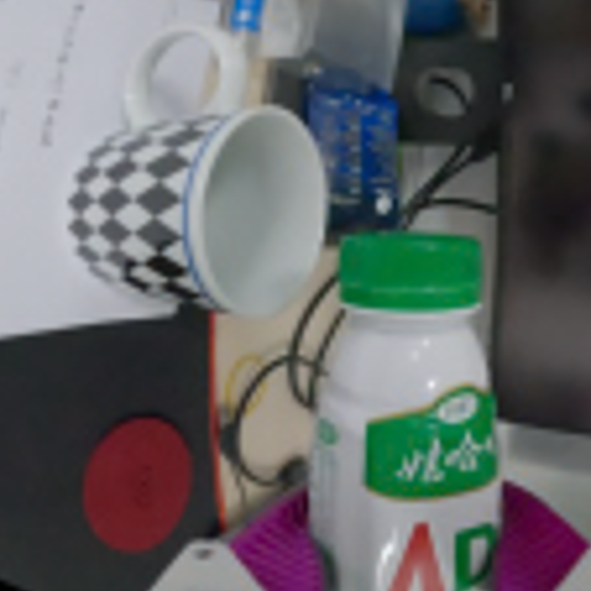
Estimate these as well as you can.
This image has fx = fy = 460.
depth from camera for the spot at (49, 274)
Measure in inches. 7.2 in.
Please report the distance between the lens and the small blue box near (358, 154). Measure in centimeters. 33.7 cm.
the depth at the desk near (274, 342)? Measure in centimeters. 36.1 cm.
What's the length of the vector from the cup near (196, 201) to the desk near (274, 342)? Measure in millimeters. 241 mm.
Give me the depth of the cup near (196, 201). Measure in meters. 0.128 m.
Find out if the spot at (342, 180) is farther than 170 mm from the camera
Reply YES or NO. YES.
